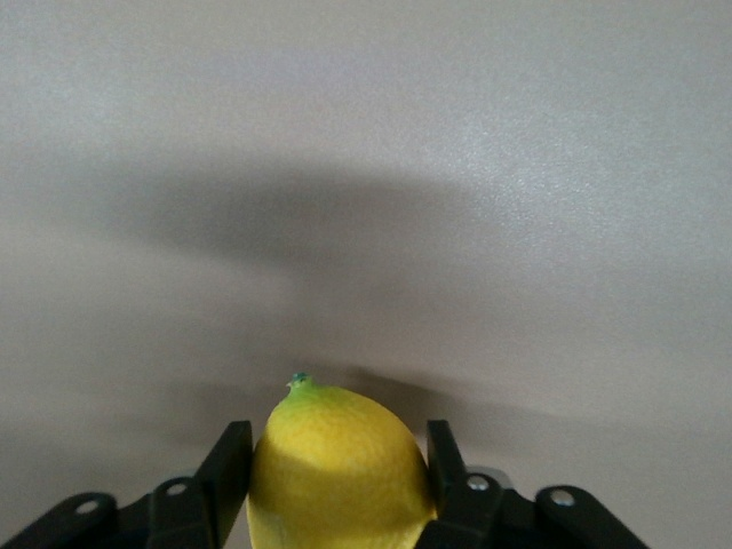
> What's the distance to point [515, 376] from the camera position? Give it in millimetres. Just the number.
157
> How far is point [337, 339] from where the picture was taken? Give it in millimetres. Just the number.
161
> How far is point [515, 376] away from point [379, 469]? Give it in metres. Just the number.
0.059
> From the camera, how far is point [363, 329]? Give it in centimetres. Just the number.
15.9
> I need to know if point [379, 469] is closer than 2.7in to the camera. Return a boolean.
False
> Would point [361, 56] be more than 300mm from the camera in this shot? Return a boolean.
False
